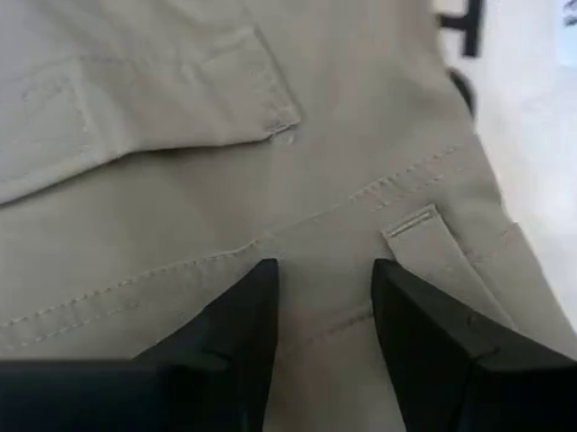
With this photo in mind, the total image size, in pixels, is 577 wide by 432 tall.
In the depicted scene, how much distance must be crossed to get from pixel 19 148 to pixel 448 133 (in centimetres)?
11.9

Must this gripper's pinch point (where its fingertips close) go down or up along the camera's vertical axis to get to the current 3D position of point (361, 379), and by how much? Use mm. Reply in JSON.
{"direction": "down", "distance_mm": 28}

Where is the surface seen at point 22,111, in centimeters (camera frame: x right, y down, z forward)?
(-7.1, -2.8, 10.4)

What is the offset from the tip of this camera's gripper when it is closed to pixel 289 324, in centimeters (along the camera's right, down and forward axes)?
(-1.1, 1.2, 0.0)

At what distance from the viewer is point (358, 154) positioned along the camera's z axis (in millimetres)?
112

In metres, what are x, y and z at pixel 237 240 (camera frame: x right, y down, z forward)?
(-0.014, 0.007, 0.109)

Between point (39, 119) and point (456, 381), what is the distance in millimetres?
116

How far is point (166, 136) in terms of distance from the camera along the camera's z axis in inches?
4.19

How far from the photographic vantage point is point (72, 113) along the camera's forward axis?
0.104 m

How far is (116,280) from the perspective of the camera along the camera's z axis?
0.346 feet

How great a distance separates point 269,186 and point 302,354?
4.8 cm

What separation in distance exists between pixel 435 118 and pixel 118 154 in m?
0.090

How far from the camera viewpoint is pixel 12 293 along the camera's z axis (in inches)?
4.06

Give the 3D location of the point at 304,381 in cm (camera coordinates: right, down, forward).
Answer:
(0.5, 4.7, 10.9)

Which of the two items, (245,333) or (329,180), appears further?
(329,180)

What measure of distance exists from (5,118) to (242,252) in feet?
0.238

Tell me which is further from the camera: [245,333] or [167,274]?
[167,274]

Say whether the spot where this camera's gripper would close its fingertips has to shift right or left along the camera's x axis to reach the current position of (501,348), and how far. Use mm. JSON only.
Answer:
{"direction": "right", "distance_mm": 21}

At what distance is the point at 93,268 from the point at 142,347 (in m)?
0.025

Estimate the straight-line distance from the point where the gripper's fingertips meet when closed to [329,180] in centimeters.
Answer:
2.9

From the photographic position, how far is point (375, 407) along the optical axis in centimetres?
11.1

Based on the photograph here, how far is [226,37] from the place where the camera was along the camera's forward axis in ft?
0.363

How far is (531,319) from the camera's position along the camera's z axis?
111 millimetres

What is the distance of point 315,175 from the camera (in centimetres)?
11.1

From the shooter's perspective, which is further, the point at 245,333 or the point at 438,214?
the point at 438,214
